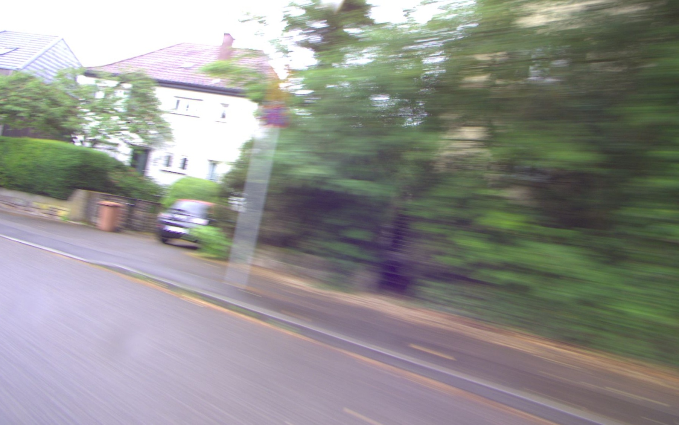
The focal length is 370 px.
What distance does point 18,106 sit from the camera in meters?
12.6

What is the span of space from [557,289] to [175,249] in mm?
9255

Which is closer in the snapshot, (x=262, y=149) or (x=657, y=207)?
(x=657, y=207)

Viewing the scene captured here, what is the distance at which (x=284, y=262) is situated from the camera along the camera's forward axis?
8.62 metres

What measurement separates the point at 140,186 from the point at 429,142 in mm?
13928

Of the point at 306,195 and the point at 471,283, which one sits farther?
the point at 306,195

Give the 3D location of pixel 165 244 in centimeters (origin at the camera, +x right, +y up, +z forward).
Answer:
(-531, -95, 1143)

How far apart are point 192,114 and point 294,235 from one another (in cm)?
1343

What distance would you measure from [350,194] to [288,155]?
1.89m

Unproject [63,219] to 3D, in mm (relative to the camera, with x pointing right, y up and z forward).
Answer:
(-9298, -246, 12688)

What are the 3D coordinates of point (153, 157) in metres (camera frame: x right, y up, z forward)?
(-9.44, 2.67, 19.07)

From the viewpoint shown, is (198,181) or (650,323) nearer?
(650,323)

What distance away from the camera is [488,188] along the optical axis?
675 cm

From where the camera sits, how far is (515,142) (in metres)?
5.35

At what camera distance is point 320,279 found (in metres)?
8.11

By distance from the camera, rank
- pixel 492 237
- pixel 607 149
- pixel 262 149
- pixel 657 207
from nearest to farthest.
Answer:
pixel 657 207 → pixel 492 237 → pixel 607 149 → pixel 262 149

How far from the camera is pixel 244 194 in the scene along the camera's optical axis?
902 centimetres

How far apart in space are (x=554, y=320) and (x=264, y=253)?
6.16m

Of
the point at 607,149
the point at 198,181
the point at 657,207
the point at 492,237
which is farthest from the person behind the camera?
the point at 198,181

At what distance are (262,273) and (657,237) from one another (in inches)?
276

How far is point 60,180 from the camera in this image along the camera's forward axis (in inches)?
488

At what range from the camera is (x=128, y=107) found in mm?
17533

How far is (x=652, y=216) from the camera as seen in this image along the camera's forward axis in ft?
16.4
